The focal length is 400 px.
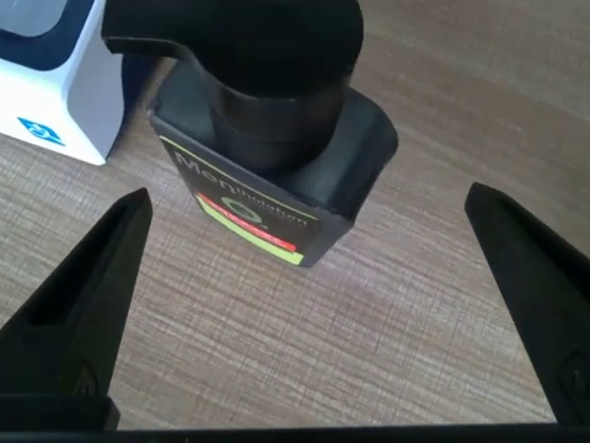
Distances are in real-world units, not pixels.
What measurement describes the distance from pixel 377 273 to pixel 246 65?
14.8 centimetres

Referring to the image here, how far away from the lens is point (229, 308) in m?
0.19

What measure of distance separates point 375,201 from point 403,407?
10.2 cm

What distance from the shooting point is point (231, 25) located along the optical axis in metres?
0.08

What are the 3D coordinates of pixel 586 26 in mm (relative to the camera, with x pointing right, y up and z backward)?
(189, 127, -266)

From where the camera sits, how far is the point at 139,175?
0.673 feet

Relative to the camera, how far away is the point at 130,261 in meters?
0.10

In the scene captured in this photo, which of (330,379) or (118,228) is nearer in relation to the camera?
(118,228)

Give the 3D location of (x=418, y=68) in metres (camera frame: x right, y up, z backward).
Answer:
(0.073, 0.091, -0.240)

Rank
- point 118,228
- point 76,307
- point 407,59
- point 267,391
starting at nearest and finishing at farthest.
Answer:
point 76,307, point 118,228, point 267,391, point 407,59

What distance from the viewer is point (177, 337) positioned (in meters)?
0.19

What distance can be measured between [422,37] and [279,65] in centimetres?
20.3

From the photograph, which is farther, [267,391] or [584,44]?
[584,44]

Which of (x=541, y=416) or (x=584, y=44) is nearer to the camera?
(x=541, y=416)

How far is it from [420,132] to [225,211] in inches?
5.15

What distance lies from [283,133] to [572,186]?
0.692 feet

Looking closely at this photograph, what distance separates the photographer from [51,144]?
0.19 meters

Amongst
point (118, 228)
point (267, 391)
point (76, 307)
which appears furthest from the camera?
point (267, 391)

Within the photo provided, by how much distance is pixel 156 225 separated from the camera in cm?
20.0

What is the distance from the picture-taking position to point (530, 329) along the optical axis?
9.6 cm

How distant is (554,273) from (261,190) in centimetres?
7.4

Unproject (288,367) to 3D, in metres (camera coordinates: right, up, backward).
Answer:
(-0.003, -0.069, -0.189)

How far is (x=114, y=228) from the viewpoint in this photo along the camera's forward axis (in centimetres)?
9.9
